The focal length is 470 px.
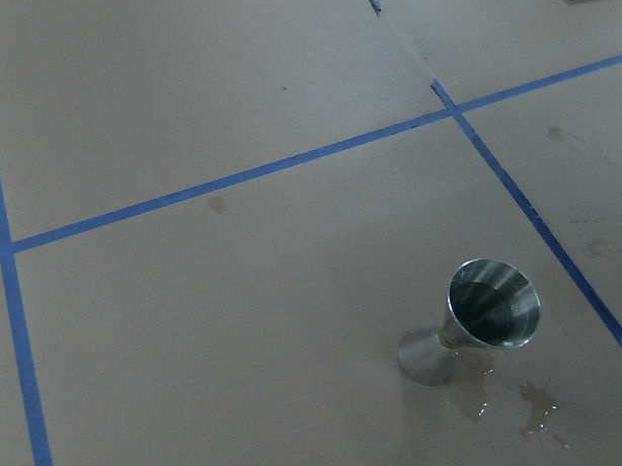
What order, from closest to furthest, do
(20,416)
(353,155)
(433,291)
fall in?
(20,416), (433,291), (353,155)

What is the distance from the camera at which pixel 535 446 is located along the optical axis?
318 mm

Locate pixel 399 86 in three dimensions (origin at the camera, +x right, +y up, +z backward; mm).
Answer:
(87, 144, -465)

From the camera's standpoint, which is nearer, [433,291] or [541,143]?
[433,291]

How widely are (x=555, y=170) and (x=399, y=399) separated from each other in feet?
0.852

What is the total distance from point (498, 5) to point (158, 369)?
523 millimetres

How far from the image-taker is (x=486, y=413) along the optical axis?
32.5 centimetres

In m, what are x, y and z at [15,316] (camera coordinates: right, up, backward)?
(-0.208, -0.059, -0.329)

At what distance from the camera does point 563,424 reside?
326 mm

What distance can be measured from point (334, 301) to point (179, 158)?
181mm

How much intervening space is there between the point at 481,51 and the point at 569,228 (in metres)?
0.216

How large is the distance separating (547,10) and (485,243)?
0.331 metres

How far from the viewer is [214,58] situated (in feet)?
1.518

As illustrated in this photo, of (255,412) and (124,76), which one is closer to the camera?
(255,412)

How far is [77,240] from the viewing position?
0.360m

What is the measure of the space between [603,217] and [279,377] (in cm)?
31.2

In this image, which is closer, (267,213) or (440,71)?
(267,213)

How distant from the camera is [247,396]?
318 mm

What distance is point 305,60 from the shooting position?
47.2 centimetres

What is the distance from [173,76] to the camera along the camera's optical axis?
447mm

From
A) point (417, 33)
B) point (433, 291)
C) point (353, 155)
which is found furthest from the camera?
point (417, 33)

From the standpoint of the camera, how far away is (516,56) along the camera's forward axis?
1.643 feet

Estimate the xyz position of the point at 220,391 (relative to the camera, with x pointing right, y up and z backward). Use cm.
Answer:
(-6.1, -10.7, -31.8)
